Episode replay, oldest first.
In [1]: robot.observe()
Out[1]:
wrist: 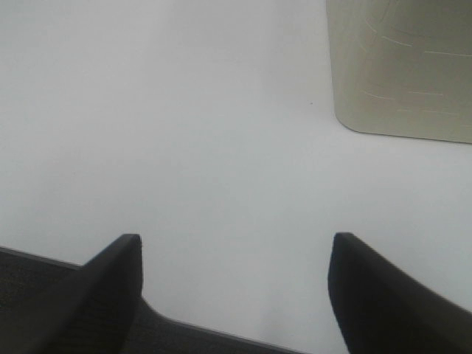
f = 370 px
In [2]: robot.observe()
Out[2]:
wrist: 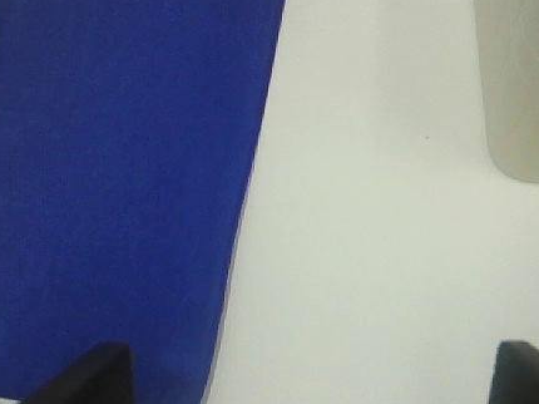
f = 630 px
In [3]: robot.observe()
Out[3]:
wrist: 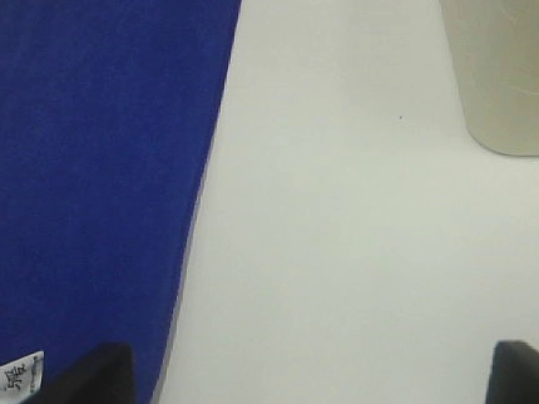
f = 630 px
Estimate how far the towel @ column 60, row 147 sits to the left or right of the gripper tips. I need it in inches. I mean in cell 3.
6.5 in to the left
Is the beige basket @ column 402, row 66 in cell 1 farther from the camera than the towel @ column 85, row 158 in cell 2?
no
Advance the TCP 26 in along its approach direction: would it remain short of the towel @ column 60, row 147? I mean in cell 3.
no
